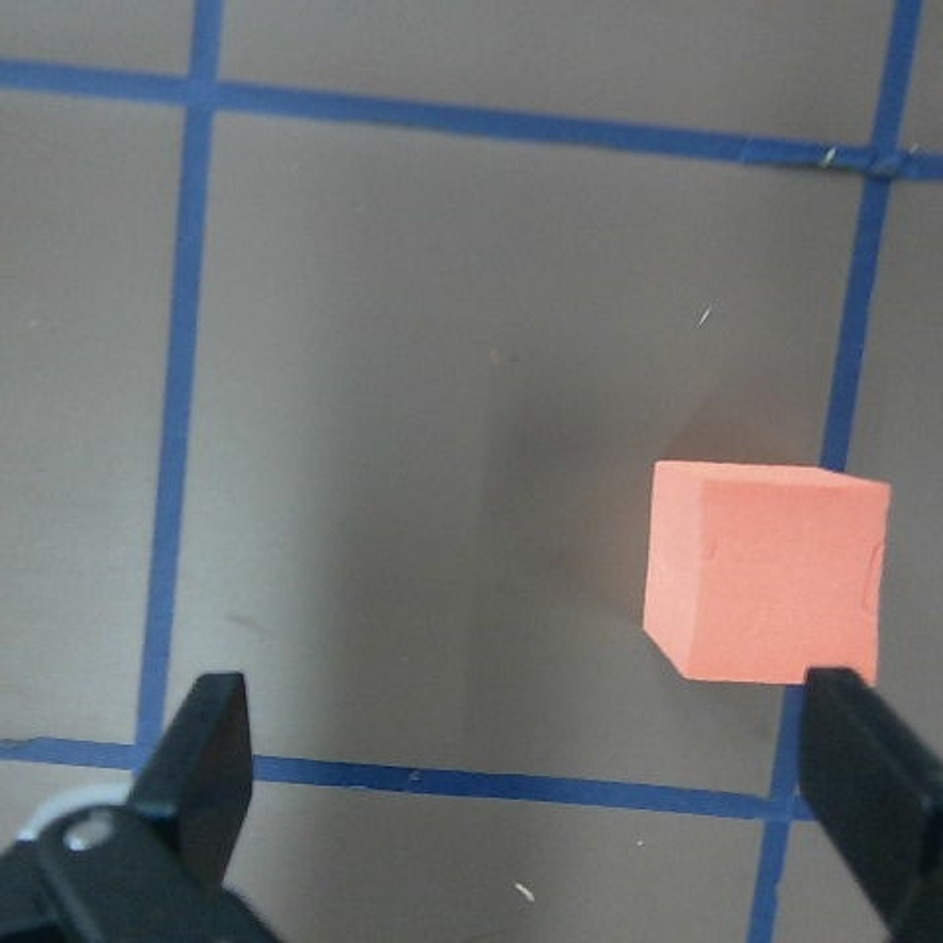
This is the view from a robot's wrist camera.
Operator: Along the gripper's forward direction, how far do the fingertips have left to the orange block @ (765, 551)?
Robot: 0.123 m.
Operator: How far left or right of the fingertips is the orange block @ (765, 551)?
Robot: Right: 0.080 m.
